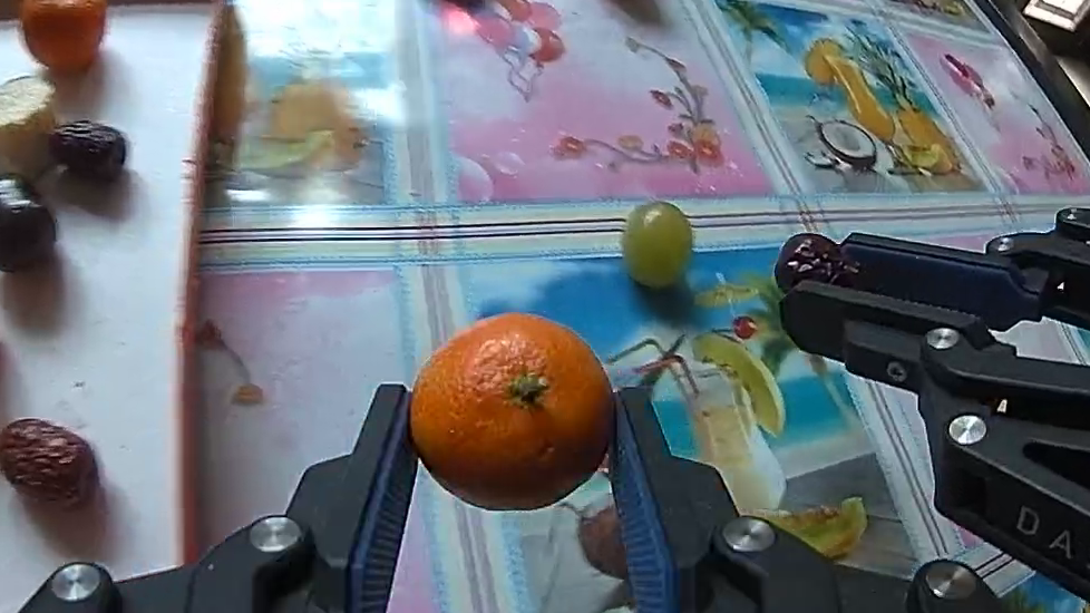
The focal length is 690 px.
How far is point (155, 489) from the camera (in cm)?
14.6
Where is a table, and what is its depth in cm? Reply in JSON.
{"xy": [742, 97], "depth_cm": 28.1}
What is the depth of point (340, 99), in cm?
23.4
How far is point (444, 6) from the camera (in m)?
0.273
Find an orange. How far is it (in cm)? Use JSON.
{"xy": [513, 410], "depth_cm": 10.0}
